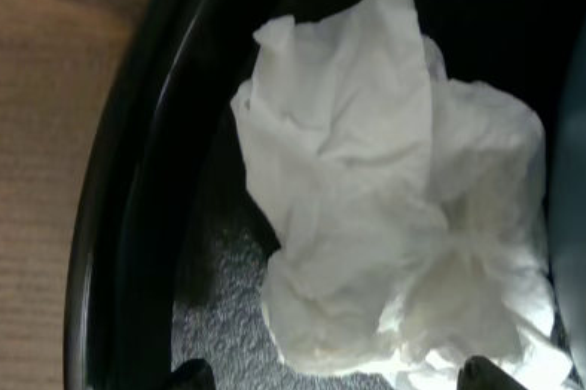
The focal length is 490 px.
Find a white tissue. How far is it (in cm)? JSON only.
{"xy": [391, 152], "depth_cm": 8.3}
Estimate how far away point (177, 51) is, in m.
0.086
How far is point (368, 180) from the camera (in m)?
0.084
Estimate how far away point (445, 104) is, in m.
0.085
